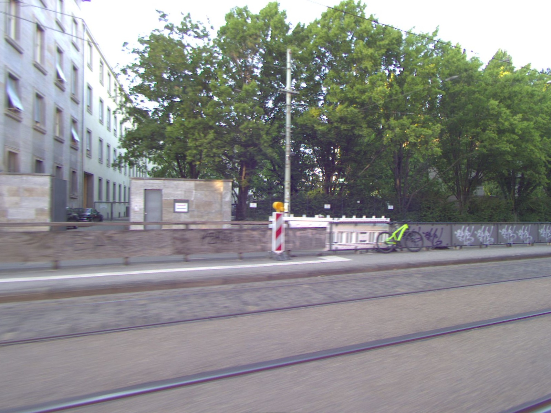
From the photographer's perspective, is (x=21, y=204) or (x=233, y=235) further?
(x=21, y=204)

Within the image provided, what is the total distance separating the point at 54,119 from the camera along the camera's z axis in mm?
26318

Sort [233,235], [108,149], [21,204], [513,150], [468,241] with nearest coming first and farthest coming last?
1. [233,235]
2. [468,241]
3. [21,204]
4. [513,150]
5. [108,149]

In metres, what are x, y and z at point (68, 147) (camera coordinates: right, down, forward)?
(-17.27, -4.75, 28.50)

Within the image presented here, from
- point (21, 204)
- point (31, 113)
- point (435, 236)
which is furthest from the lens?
point (31, 113)

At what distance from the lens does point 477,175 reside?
26.2 m

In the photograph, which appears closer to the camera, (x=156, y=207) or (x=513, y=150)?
(x=156, y=207)

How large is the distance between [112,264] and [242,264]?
2.96 meters

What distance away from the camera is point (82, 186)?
1362 inches

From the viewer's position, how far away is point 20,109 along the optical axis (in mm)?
20786

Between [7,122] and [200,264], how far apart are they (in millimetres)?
18407

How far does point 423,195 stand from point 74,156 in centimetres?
2931

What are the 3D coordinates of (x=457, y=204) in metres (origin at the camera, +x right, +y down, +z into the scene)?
(14.57, -0.12, 27.03)

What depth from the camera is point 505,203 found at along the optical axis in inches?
1115

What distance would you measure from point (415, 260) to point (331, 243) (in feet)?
8.01

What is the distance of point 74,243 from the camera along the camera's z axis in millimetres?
7622

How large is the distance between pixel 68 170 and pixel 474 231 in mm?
29438

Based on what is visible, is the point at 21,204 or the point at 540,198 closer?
the point at 21,204

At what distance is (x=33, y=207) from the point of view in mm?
18183

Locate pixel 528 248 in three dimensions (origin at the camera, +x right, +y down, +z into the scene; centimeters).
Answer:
(867, 138, 1156)

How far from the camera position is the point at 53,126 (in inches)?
1034

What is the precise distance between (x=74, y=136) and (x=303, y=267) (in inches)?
1136

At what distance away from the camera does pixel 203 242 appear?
8.78 meters
